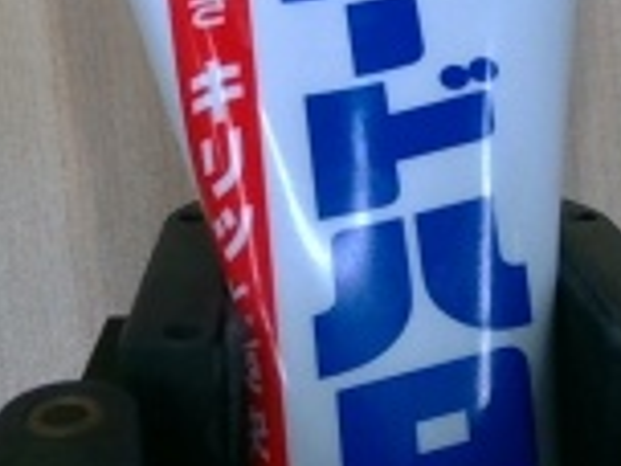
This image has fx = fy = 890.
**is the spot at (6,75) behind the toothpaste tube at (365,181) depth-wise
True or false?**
True

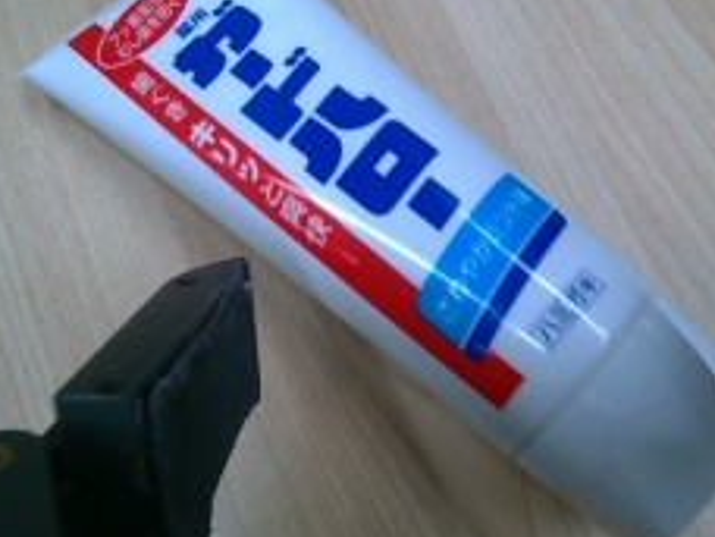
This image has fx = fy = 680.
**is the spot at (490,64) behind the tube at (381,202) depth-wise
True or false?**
True

